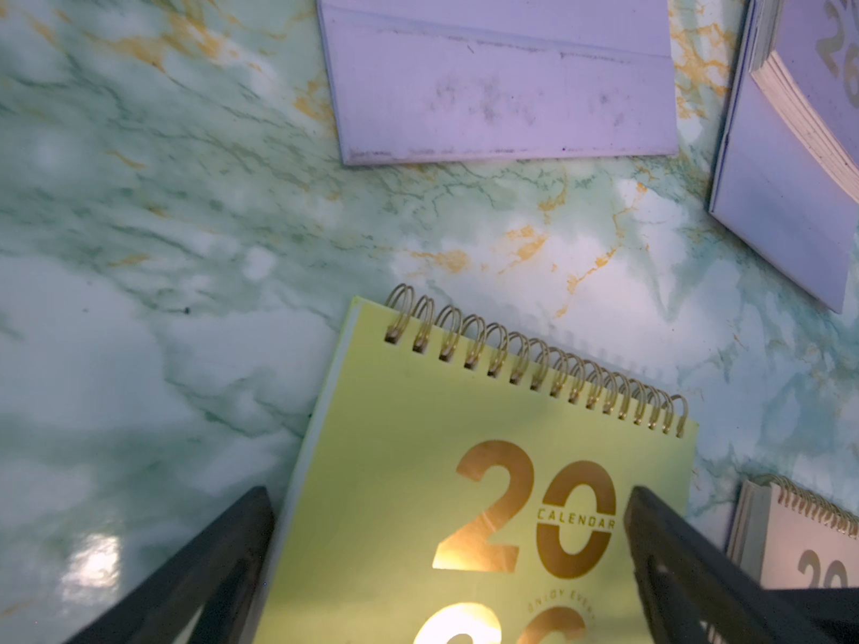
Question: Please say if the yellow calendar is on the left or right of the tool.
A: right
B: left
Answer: A

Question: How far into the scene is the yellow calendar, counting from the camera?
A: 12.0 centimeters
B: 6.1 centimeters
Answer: A

